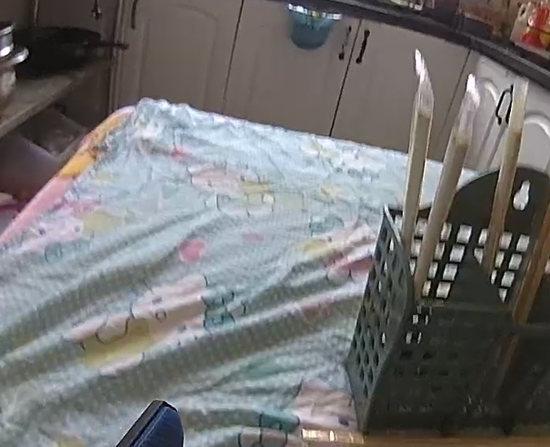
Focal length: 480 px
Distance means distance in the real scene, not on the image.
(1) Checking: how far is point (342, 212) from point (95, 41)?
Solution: distance from point (342, 212) to point (95, 41) is roughly 1.29 m
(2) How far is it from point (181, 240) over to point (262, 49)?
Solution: The straight-line distance between point (181, 240) and point (262, 49) is 1.35 m.
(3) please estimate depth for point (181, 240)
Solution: Relative to the camera, point (181, 240) sits at a depth of 0.41 m.
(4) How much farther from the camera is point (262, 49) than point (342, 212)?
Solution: Along the optical axis, point (262, 49) is offset behind point (342, 212) by 1.11 m.
